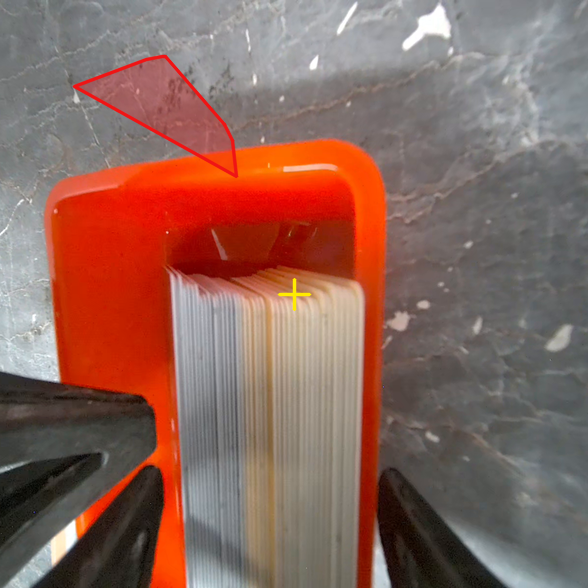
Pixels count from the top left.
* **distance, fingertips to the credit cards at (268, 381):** 1.7 inches
